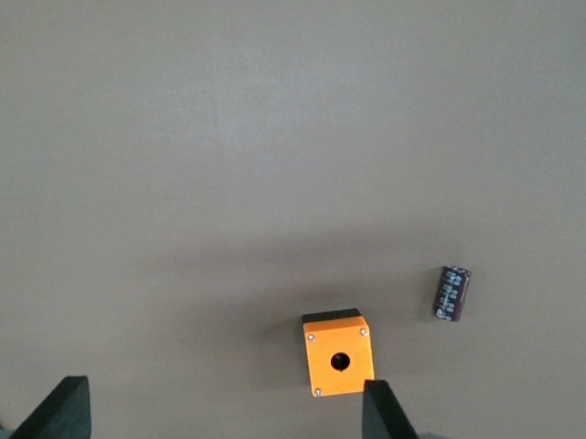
Q1. From where this photo was taken, how far away is the small black component at [451, 294] in meters?
A1. 0.562 m

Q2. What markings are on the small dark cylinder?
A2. Pale printed lettering

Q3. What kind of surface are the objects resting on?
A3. They are on a plain, smooth grey surface.

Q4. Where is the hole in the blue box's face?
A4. The box is orange, not blue; the hole is near the middle of its face.

Q5. In three-dimensional space, how far apart are the small black component at [451, 294] and the spot at pixel [28, 176] in meters?
A5. 0.529 m

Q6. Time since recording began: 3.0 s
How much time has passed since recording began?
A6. 3.0 s

Q7. How far from the spot at pixel [377, 123] is the spot at pixel [402, 233] in meters?
A7. 0.136 m

